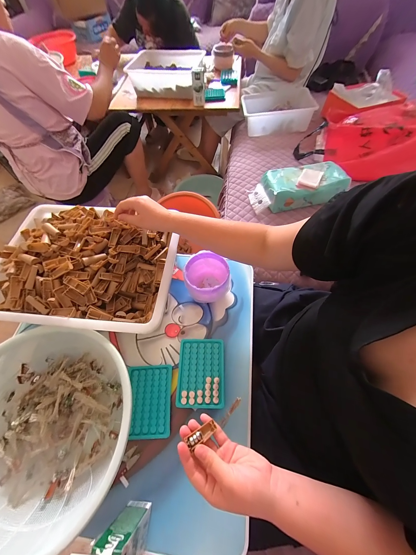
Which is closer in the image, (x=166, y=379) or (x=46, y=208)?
(x=166, y=379)

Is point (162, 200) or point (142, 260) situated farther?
point (162, 200)

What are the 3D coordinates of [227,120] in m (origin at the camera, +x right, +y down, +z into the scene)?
(0.115, -0.925, 1.226)

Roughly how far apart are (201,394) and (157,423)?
104 mm

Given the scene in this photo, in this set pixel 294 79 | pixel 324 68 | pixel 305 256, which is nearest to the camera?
pixel 305 256

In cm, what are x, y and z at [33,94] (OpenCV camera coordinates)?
(-66.2, -69.6, 78.9)

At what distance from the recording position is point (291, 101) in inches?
43.64

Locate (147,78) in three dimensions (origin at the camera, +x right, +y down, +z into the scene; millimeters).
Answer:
(-300, -984, 1029)

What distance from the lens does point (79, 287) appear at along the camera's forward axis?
0.427 metres

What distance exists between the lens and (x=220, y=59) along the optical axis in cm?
122.8

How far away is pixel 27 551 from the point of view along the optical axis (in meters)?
0.279

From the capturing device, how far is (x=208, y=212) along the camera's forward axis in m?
0.939

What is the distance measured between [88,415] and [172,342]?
0.211 meters

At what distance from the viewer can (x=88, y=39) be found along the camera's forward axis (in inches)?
69.52

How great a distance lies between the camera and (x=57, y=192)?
1.025m

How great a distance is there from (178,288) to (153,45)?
1726mm

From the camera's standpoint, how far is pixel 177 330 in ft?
1.688

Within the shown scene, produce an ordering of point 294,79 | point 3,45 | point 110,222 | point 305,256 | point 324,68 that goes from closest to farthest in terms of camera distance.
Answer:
point 305,256
point 110,222
point 3,45
point 294,79
point 324,68

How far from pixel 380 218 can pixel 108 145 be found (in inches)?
46.93

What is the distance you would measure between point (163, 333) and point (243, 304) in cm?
21.6

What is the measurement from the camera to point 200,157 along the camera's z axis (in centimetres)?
134.5

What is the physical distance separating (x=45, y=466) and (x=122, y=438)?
0.179m

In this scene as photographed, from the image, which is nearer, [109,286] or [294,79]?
[109,286]
